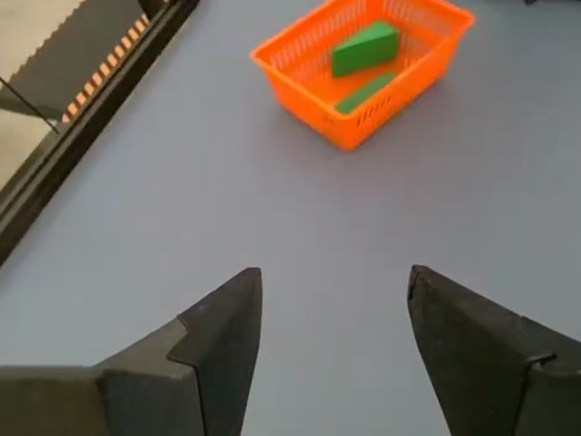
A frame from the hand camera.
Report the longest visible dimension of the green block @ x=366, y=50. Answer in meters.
About 0.063 m

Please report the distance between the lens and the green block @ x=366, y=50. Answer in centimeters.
About 34.8 cm

